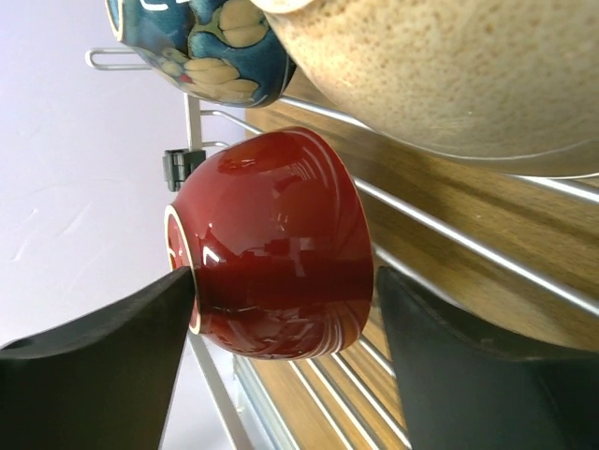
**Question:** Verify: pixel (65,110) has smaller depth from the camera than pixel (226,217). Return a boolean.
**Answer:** false

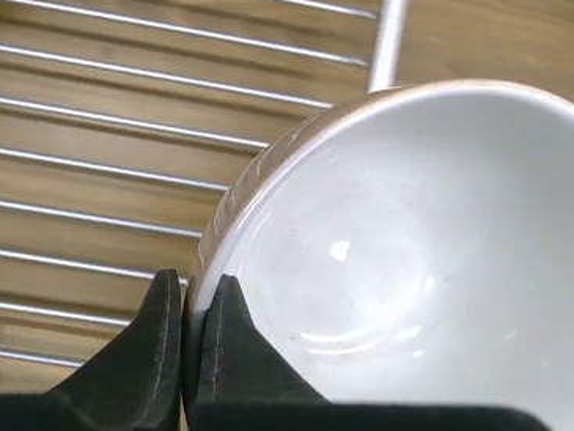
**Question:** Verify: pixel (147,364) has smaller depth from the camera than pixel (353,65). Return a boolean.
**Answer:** true

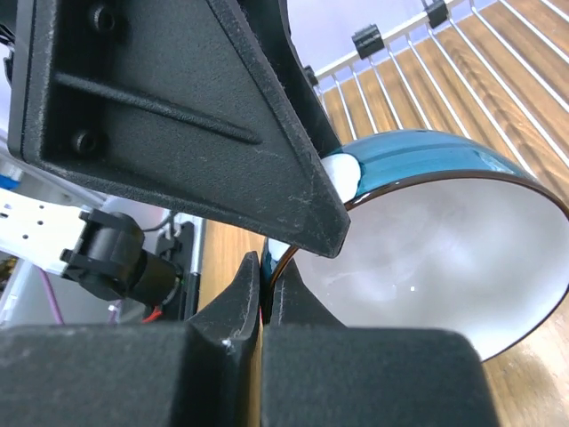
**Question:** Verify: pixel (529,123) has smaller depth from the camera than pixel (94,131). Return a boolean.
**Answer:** false

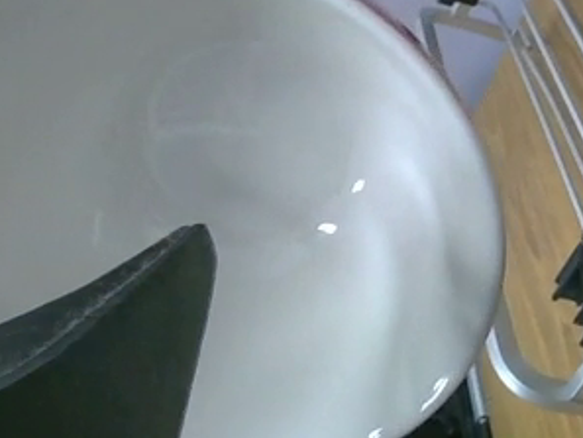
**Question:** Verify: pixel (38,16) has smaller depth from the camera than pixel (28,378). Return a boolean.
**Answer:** false

